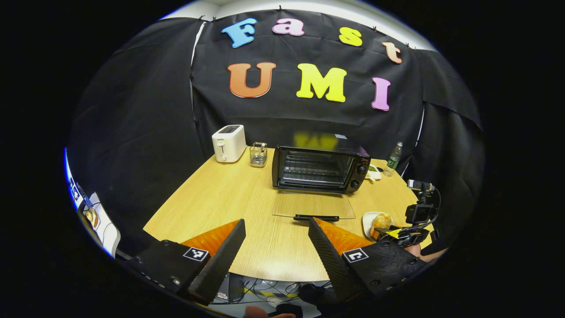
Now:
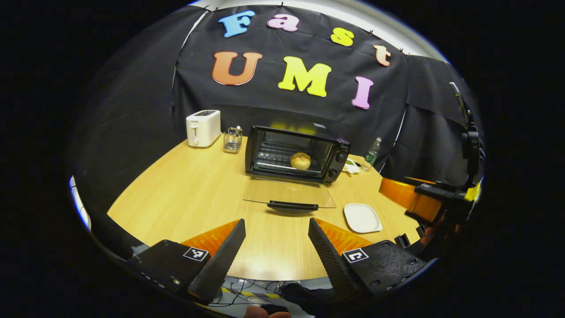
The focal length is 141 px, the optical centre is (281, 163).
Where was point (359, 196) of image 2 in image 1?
[379, 204]
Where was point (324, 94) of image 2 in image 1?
[343, 99]
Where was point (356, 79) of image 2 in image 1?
[373, 80]
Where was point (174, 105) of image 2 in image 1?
[197, 121]
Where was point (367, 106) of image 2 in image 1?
[387, 107]
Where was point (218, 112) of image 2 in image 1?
[241, 127]
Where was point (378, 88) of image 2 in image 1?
[395, 88]
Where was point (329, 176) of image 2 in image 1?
[351, 187]
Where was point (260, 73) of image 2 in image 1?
[276, 83]
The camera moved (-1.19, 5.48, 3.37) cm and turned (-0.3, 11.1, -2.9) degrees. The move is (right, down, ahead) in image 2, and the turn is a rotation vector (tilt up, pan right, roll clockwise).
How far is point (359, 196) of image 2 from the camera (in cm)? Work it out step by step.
Match in image 1: (379, 204)
Lens distortion: too large to triangulate
Depth ~ 44.8 cm
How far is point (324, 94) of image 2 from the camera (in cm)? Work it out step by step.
Match in image 1: (343, 99)
Lens distortion: too large to triangulate
Depth ~ 78.0 cm
